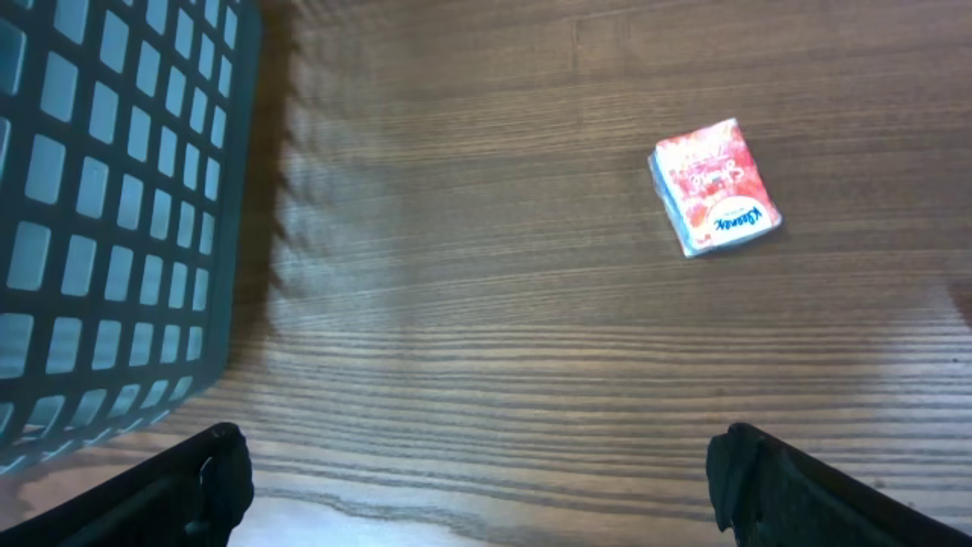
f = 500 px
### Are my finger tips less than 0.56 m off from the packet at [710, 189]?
Yes

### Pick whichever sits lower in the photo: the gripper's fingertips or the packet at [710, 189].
The gripper's fingertips

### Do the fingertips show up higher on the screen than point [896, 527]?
Yes

